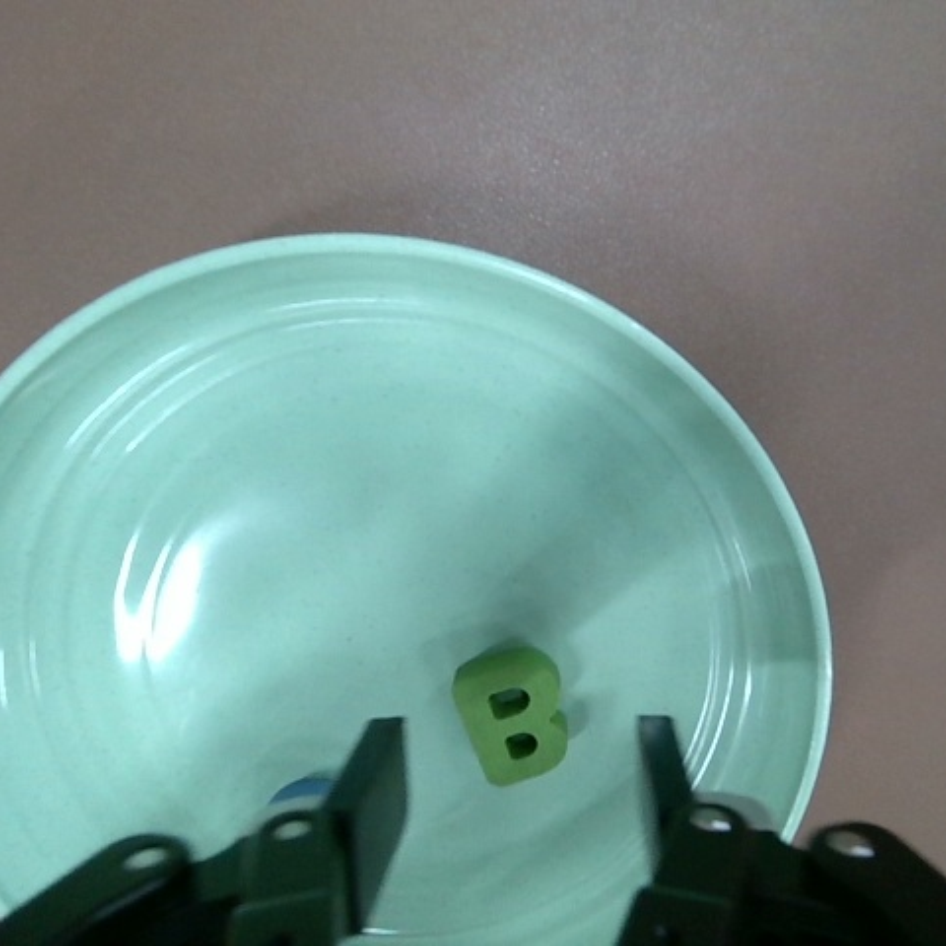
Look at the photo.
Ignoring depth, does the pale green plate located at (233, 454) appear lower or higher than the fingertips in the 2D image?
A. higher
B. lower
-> A
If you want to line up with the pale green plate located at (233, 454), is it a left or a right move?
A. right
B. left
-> B
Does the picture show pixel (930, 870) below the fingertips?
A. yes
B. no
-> A
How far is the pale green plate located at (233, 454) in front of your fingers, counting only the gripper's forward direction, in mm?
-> 14 mm
